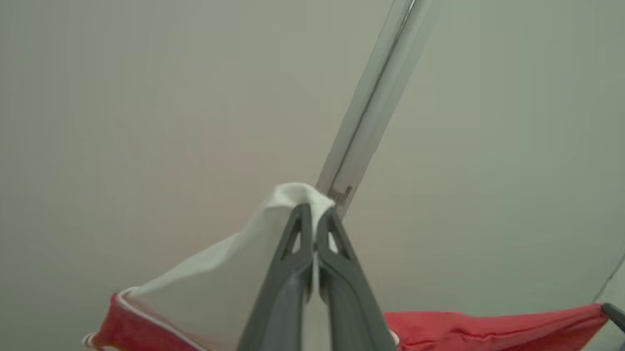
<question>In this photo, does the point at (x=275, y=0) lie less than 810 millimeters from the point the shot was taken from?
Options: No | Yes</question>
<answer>Yes</answer>
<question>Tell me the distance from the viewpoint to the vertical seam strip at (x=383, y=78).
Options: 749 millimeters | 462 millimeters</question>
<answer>462 millimeters</answer>
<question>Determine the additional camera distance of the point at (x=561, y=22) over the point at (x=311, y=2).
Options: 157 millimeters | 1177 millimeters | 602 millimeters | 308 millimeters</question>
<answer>157 millimeters</answer>
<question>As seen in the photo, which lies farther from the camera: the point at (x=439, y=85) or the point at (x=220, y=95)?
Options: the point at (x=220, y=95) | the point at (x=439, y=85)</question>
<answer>the point at (x=439, y=85)</answer>
